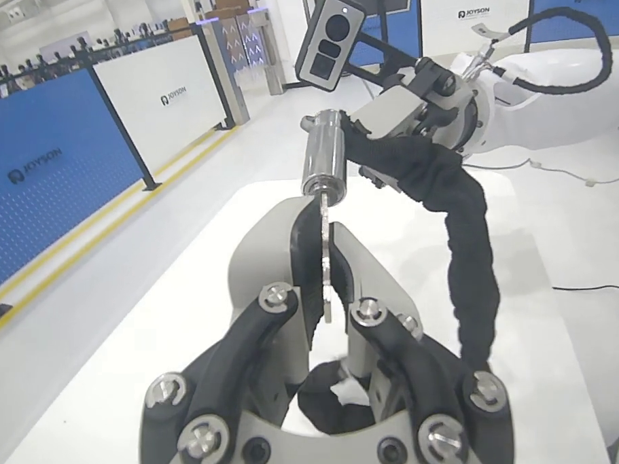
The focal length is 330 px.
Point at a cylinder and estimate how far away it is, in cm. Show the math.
Location: (325, 145)
Edge pixels: (305, 157), (345, 157)
Size in pixels = 345 − 305 = 40 px
Real size ≈ 1.7 cm
Distance from the camera = focal length × real size ÷ size in pixels = 330 × 1.7 ÷ 40 = 14.0 cm
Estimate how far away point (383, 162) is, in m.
0.15
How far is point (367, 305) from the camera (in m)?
0.09
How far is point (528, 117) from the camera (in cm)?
28.3
